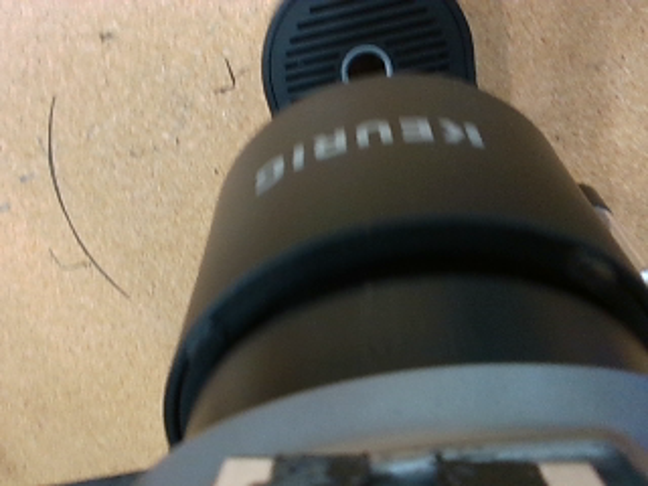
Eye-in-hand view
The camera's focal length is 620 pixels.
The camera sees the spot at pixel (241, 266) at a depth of 12.8 centimetres.
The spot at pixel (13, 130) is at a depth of 39.8 centimetres.
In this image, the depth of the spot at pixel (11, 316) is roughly 48.4 centimetres.
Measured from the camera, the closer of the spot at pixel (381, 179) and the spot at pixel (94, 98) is the spot at pixel (381, 179).
